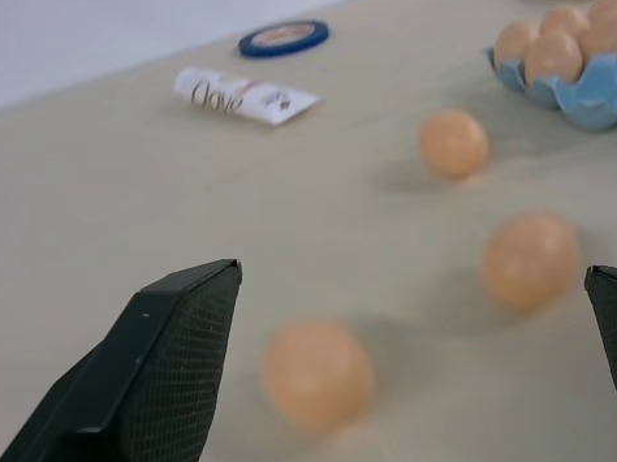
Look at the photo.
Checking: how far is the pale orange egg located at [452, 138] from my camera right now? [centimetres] 30.1
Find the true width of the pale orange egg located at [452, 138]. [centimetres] 4.4
